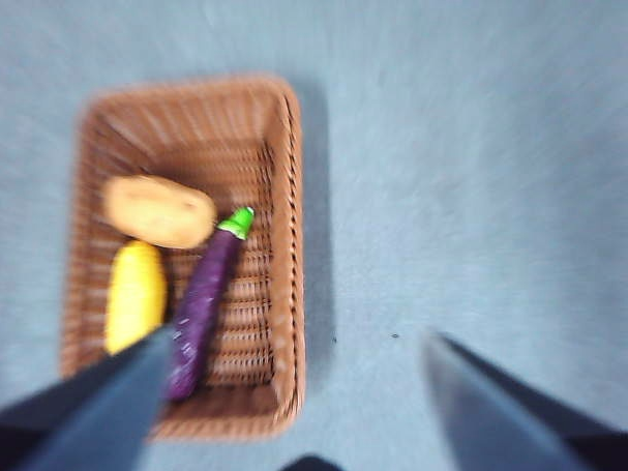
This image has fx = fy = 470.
(1) If the gripper and the eggplant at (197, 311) were listed in the camera's left-to-right order, would the eggplant come last?
Solution: No.
(2) If the image were rotated by four quarter turns, would the eggplant sit on the left or right?
Solution: Left.
(3) Which vertical edge of the frame is the closest one to the potato, right or left?
Solution: Left.
(4) Rotating the picture 90 degrees counterclockwise, which would sit farther left, the potato or the yellow corn?
Solution: The potato.
(5) If a horizontal line swept up the image from its bottom edge, which would it touch first, the potato or the eggplant?
Solution: The eggplant.
